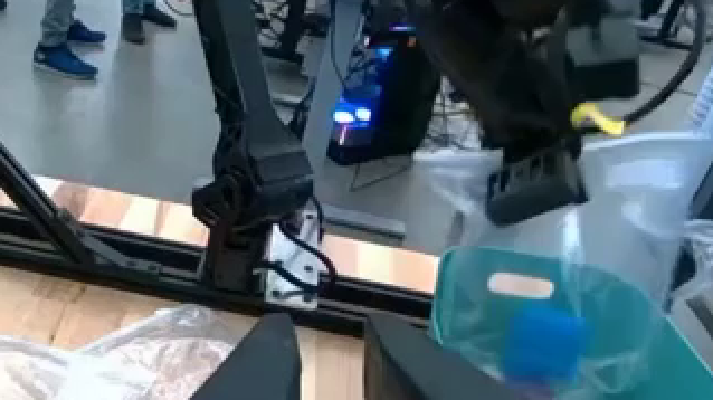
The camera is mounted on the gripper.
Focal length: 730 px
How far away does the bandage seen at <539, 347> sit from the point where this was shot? 0.609 metres
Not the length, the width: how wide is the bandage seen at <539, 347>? 0.065 metres
